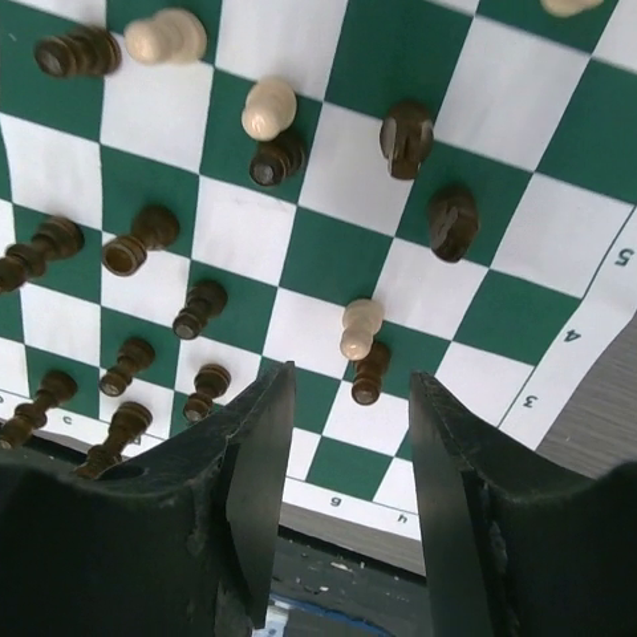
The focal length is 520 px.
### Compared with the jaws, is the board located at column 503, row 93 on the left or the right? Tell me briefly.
Right, as far as I can tell.

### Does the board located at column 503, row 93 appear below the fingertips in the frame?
No.

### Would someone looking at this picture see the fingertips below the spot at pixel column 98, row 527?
No.

